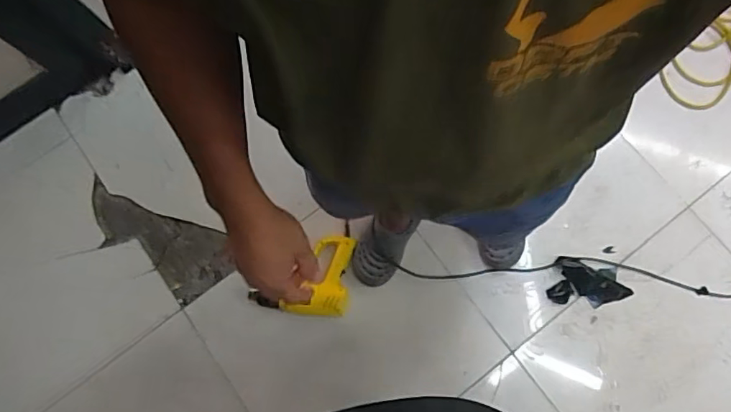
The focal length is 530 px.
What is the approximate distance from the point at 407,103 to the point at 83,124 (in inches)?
58.75

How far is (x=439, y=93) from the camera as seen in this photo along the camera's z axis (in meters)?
0.341

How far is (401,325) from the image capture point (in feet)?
4.577

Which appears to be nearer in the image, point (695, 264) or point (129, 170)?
point (695, 264)

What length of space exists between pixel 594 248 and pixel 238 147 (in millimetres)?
1080

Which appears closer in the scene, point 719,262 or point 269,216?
point 269,216

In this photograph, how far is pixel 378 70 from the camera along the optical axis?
0.332 meters

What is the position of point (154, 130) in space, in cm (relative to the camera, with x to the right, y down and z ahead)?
(-60.6, -22.1, 161.0)

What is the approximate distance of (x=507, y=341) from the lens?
132.8 cm

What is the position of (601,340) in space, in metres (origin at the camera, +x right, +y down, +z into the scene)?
(0.597, 0.340, 1.294)

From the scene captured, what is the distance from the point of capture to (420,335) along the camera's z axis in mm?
1378

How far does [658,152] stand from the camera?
1484 millimetres

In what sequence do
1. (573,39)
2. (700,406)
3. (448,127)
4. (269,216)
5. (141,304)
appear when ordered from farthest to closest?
(141,304), (700,406), (269,216), (448,127), (573,39)

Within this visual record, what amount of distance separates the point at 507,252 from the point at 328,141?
95.8 cm

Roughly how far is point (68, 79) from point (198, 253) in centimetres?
63.7

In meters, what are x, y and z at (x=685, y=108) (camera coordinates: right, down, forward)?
(0.885, -0.271, 1.377)

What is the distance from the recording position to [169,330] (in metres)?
1.415

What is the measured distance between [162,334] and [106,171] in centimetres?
49.6

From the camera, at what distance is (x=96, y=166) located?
5.144 ft

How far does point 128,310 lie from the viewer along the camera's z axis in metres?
1.430

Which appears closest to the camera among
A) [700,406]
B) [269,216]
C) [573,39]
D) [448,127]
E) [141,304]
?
[573,39]

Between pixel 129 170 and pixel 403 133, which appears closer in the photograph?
pixel 403 133

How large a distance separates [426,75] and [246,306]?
1167mm
